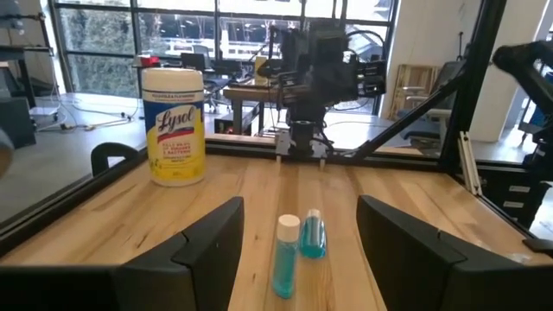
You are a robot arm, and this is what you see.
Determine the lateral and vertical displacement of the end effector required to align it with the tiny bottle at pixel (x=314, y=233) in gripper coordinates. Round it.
right by 2 in; down by 7 in
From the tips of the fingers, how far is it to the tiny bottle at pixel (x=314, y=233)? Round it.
about 12 in
